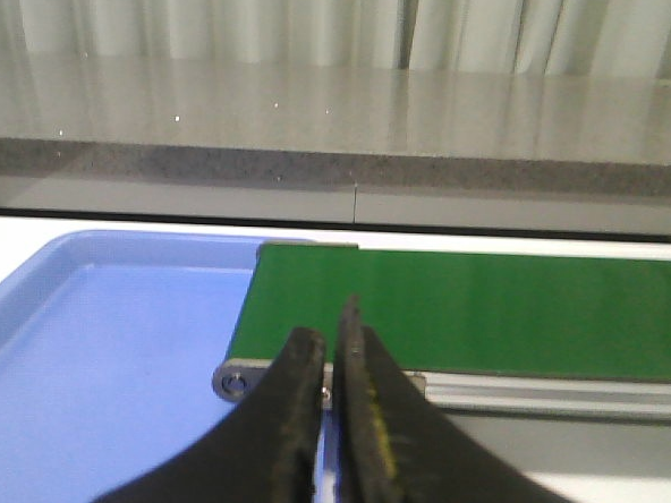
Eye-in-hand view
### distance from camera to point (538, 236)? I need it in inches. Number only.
24.9

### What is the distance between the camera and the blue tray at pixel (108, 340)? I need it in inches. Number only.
16.8

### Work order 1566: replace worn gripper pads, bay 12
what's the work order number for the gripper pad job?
1566

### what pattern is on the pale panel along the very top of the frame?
vertical lines

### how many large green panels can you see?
one

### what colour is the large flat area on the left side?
blue

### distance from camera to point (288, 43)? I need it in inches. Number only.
46.6

